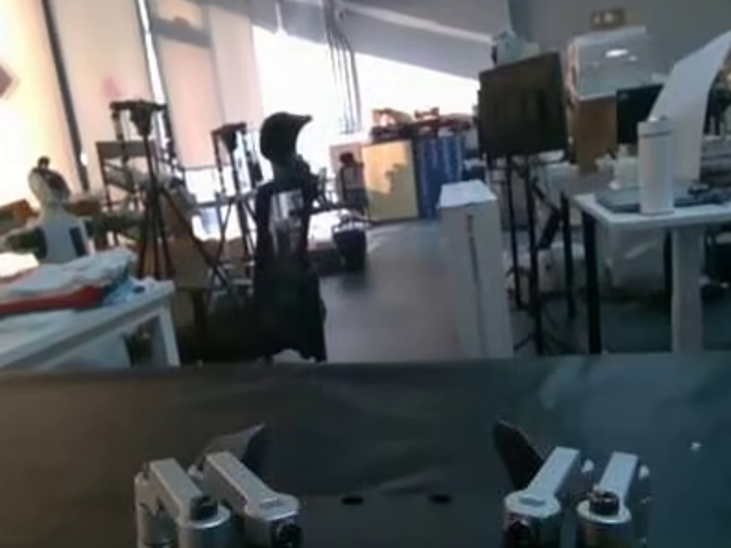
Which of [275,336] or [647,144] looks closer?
[647,144]

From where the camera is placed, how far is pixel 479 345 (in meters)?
1.277

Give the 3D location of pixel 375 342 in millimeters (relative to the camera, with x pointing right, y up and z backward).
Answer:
(54, -378, -3354)

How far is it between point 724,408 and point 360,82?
703.1cm

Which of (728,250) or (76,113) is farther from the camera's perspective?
(76,113)

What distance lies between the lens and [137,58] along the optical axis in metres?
5.660

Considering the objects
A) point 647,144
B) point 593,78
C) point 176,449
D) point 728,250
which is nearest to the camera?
point 176,449

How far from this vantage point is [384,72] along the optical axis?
7066mm

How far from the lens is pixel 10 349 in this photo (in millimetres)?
961

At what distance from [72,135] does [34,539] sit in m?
5.171

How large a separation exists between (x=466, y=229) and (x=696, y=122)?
139.2 centimetres

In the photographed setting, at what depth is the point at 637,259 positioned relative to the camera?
350.3 cm

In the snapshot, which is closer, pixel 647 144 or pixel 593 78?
pixel 647 144

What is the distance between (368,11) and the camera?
6.971 meters

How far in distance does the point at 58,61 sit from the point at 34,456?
512.6 cm

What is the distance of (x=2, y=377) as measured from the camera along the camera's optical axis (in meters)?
0.791

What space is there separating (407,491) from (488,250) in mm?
881

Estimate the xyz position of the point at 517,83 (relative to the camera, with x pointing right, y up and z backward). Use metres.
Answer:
(0.538, 0.671, -2.185)

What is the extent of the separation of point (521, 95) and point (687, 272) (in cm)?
103.2

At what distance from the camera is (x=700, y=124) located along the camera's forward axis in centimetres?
212.9

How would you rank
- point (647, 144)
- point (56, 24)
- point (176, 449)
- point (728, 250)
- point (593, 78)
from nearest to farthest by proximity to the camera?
1. point (176, 449)
2. point (647, 144)
3. point (728, 250)
4. point (56, 24)
5. point (593, 78)

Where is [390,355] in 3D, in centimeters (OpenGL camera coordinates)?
(12.6, -41.8, -312.4)

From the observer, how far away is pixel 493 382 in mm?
567
